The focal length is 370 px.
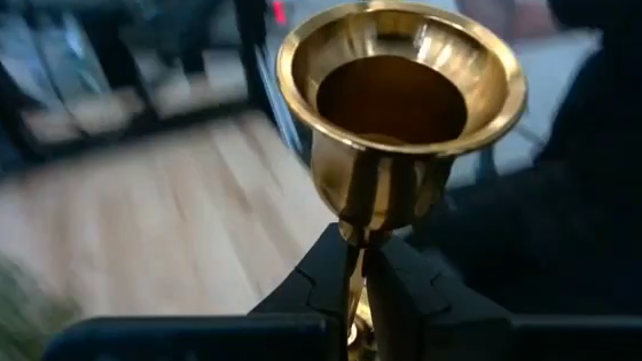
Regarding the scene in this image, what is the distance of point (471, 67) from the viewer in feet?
0.271

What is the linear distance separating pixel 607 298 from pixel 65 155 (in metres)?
0.800

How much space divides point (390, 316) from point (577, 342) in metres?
0.043

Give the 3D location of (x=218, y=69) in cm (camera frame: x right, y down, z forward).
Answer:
(-16.3, -17.6, 58.6)

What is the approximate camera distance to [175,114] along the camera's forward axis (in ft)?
1.900

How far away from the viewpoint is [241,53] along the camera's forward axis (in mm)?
570

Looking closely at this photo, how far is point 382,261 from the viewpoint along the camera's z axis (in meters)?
0.082

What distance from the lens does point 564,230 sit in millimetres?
574

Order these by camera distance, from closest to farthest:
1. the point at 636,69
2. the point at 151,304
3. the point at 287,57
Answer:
1. the point at 287,57
2. the point at 151,304
3. the point at 636,69

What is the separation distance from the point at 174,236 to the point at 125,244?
0.172ft

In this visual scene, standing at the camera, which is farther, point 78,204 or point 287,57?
point 78,204

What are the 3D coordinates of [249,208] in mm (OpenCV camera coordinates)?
(-87, 34, 455)

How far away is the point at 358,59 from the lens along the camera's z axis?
0.090 m

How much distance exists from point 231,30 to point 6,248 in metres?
0.390

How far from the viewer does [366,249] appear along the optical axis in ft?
0.302

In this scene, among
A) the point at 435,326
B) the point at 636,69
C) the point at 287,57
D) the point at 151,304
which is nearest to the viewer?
the point at 435,326

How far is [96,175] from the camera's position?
0.494 m

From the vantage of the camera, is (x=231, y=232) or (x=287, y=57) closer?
(x=287, y=57)

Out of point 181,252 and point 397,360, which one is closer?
point 397,360

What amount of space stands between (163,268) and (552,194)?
60.6cm

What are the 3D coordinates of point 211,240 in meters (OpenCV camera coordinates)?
(-0.123, 0.067, 0.417)

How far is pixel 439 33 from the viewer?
0.086 metres

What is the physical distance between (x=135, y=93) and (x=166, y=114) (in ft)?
0.185
